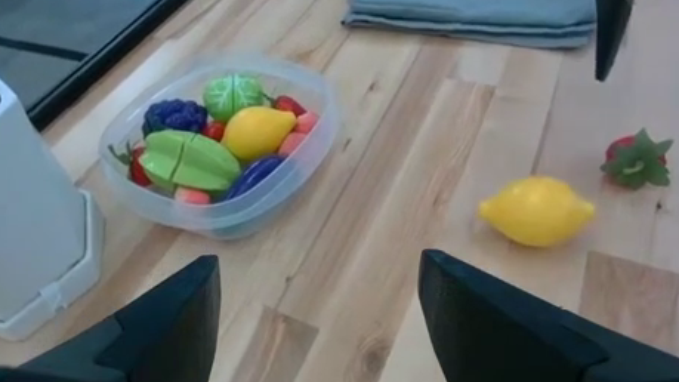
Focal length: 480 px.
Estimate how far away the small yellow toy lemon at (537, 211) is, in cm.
27.6
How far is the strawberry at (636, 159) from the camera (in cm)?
31.2
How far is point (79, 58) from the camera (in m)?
2.326
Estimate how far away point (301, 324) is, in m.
0.301
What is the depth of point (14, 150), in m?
0.277
